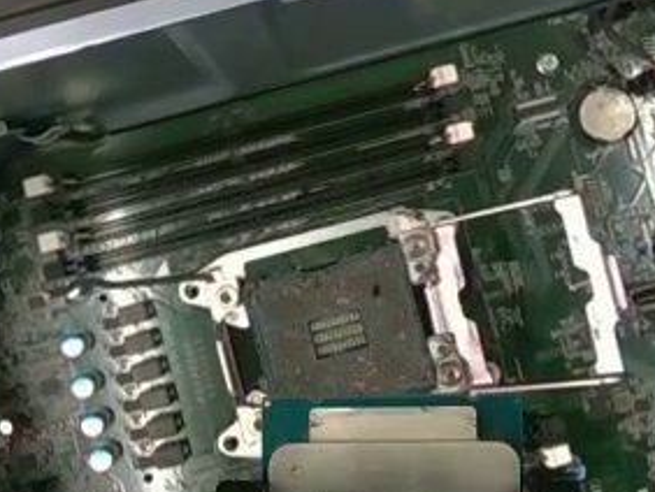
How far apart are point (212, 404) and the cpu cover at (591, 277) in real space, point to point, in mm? 143
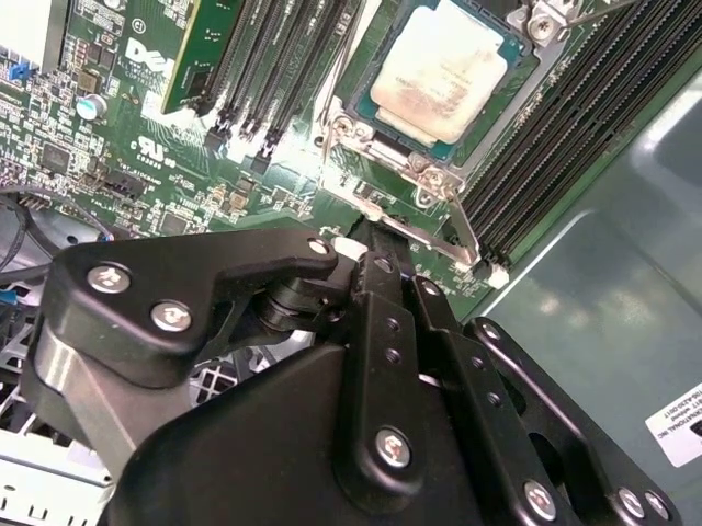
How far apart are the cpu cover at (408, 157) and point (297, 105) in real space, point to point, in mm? 52
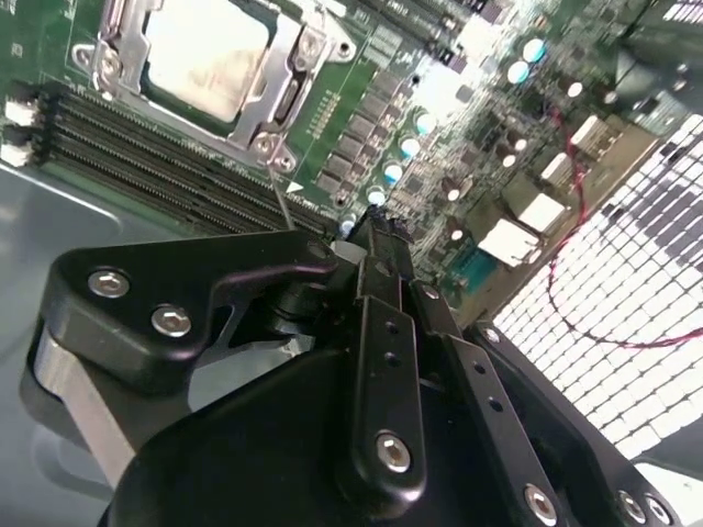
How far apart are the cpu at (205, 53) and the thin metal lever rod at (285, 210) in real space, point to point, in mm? 75
